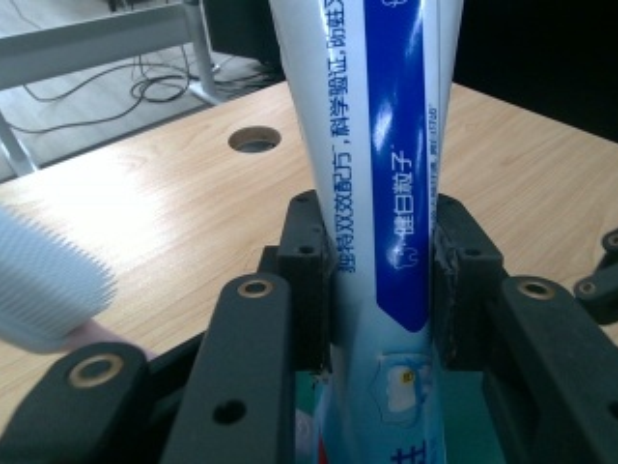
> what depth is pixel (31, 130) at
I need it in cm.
156.1 cm
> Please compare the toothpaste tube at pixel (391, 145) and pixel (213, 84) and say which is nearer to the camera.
the toothpaste tube at pixel (391, 145)
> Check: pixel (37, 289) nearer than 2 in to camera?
nope
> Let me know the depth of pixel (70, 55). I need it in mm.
1351 mm
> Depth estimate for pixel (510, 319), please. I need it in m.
0.067 m
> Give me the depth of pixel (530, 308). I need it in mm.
68 mm
